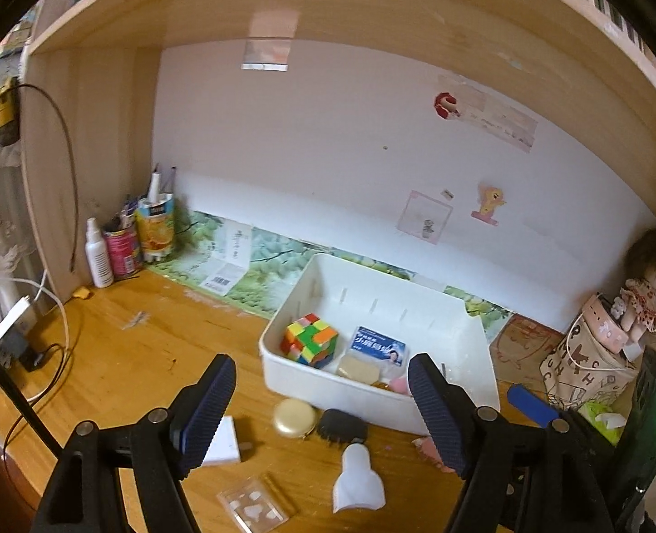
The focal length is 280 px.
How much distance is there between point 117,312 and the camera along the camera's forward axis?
374 millimetres

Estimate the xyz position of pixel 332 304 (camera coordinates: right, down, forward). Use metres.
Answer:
(0.009, 0.071, 0.517)

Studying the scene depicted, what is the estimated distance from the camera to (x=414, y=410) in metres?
0.283

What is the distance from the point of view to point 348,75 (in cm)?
34.8

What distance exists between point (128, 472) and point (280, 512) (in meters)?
0.178

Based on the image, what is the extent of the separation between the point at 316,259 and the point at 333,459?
32.3 cm

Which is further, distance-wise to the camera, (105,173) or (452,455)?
(105,173)

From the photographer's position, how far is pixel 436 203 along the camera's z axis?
1.342 ft

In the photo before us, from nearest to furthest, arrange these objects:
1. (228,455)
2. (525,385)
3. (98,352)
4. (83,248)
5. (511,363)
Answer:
(228,455), (98,352), (83,248), (525,385), (511,363)

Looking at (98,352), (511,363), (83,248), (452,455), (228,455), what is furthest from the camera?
(511,363)

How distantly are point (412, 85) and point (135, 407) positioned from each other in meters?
0.580

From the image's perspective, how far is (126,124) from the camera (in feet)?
1.238

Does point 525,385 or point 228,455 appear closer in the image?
point 228,455

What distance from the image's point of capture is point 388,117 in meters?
0.367

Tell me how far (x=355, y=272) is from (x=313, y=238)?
3.73 inches

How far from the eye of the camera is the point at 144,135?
1.428 ft

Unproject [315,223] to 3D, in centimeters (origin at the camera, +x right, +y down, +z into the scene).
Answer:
(-2.1, -7.4, 47.7)

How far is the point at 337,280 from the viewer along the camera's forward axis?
0.508 m

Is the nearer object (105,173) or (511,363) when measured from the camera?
(105,173)

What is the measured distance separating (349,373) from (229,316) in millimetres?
219

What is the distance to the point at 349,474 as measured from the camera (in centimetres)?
24.3

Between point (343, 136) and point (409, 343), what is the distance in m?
0.366

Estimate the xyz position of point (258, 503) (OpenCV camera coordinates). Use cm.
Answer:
(-7.2, 24.8, 20.8)
